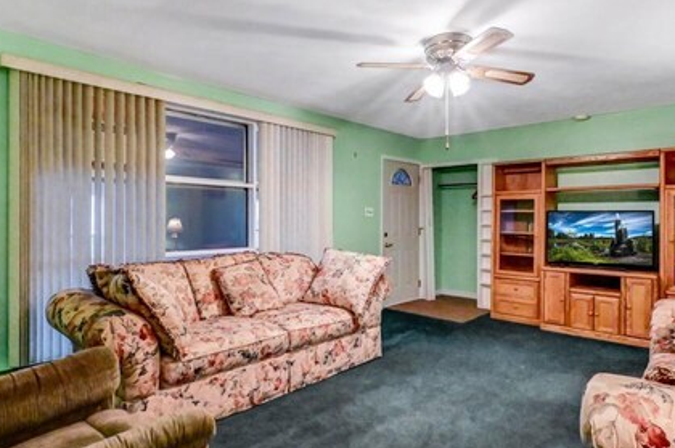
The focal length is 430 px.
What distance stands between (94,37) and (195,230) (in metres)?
1.79

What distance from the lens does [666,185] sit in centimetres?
421

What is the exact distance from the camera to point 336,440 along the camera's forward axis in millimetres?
2468

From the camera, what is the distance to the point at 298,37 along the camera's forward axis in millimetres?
2802

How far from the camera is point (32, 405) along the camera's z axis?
155 centimetres

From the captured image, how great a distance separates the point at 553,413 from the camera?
2818 millimetres

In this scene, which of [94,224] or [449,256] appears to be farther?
[449,256]

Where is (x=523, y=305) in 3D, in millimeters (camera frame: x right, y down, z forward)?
(2185, 956, 5134)

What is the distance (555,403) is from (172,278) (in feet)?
9.17

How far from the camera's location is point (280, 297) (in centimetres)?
368

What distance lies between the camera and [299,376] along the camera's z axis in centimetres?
318

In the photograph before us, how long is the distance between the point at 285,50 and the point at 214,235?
6.39 feet

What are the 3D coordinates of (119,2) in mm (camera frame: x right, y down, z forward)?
(-1226, -1250, 2365)

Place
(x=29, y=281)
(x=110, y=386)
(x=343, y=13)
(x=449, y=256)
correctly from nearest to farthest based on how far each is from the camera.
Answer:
(x=110, y=386), (x=343, y=13), (x=29, y=281), (x=449, y=256)

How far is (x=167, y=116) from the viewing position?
3.73 m

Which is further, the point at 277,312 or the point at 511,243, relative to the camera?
the point at 511,243

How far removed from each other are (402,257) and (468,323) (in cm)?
143

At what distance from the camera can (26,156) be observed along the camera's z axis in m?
2.84

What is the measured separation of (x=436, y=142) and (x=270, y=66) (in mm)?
3485

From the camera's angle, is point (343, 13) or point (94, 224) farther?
point (94, 224)

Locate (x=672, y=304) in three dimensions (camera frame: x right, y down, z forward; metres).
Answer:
(1.99, 0.47, 2.60)

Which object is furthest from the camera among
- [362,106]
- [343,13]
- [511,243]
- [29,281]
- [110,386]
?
[511,243]

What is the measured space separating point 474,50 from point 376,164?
126 inches
